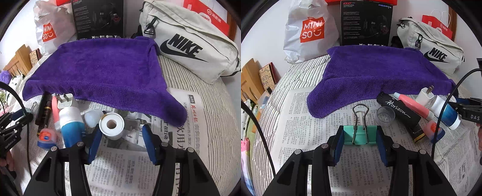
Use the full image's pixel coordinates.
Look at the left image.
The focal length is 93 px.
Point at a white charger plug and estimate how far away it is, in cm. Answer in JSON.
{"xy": [66, 100], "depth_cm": 12.5}
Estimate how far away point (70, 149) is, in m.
0.063
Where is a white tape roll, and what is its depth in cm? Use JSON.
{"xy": [112, 126], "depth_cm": 11.4}
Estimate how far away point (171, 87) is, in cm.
17.3
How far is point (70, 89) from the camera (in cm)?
13.8
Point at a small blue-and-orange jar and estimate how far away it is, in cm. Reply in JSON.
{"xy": [46, 135], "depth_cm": 10.0}
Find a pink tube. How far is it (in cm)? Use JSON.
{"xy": [55, 105], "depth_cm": 13.9}
